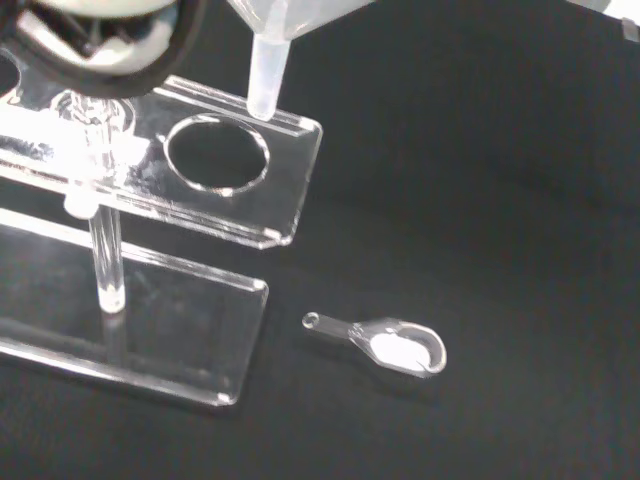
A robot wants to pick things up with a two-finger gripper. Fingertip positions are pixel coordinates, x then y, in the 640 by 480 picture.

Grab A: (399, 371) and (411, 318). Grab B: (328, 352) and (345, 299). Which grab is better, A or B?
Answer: A

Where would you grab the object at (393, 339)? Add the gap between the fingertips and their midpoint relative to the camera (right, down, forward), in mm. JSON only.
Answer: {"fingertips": [[387, 372], [398, 316]], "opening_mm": 47, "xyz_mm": [52, 76, 452]}

